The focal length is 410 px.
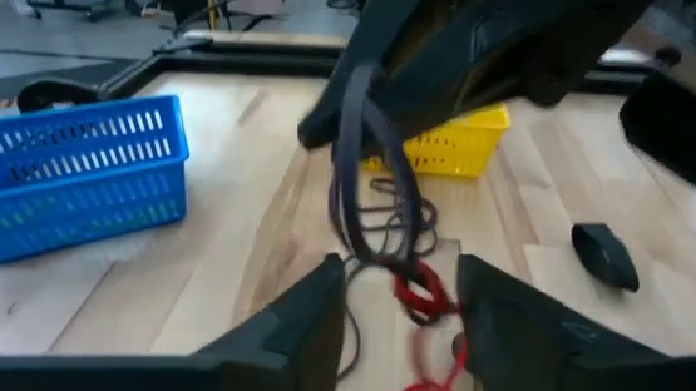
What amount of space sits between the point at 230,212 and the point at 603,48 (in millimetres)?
268

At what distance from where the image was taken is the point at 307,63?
52.3 cm

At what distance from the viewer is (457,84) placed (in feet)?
0.305

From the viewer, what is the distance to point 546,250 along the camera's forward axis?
0.910 feet

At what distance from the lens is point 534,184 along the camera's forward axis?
0.339 metres

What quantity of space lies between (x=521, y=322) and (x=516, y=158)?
1.092 feet

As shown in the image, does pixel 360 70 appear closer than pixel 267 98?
Yes

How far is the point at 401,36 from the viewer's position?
0.095 m

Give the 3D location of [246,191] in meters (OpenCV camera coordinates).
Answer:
(-0.082, -0.003, 0.335)

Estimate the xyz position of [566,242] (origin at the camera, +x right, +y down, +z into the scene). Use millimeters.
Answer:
(157, 34, 284)

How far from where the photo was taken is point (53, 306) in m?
0.245

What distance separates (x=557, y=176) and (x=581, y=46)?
0.277m

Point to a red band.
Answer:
(423, 293)

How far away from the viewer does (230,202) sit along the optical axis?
0.323 m

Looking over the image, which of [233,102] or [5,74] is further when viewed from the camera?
[5,74]

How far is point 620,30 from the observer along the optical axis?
9.4 centimetres

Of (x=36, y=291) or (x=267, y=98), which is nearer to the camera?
(x=36, y=291)

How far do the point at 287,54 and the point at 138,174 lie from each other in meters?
0.346
